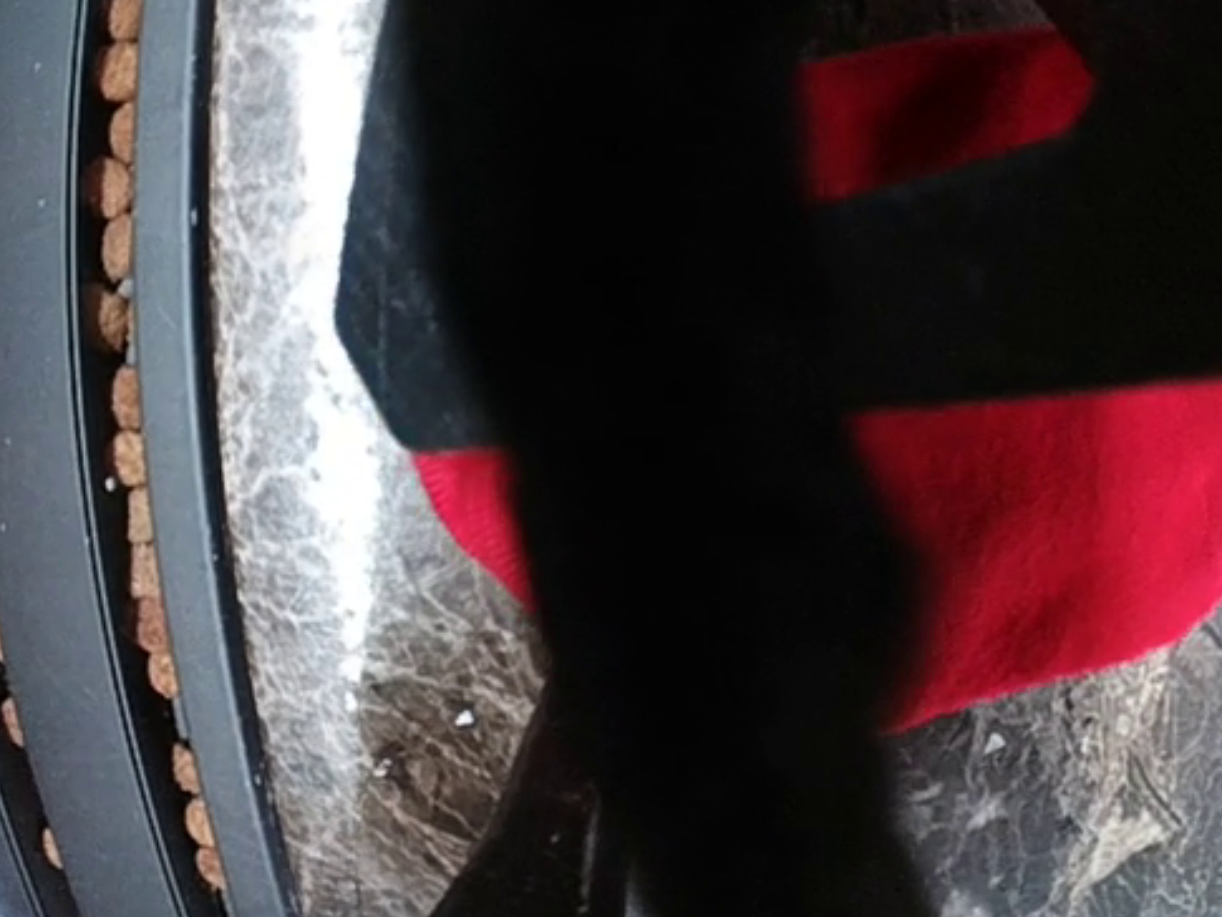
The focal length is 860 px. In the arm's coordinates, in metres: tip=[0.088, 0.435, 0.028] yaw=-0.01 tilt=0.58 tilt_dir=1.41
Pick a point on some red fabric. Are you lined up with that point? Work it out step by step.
Red fabric: pixel (1079, 527)
Going straight down, the gripper lands at: (633, 595)
Error right in the image ≈ 0.055 m
Error up in the image ≈ 0.008 m
Image right, in the arm's axes = (cos(yaw), sin(yaw)) = (cos(-0.01), sin(-0.01)) = (1.000, -0.010)
Image up, in the arm's axes = (-sin(yaw), cos(yaw)) = (0.010, 1.000)
Move = error right × image right + error up × image up = 0.055 × (1.000, -0.010) + 0.008 × (0.010, 1.000) = (0.055, 0.007) m
Goal = tip + move = (0.088, 0.435) + (0.055, 0.007) = (0.143, 0.442) m
Distance to move = √(0.055² + 0.007²) = 0.055 m
Lined up (within 0.02 m)? 0.055 ≥ 0.02, so no
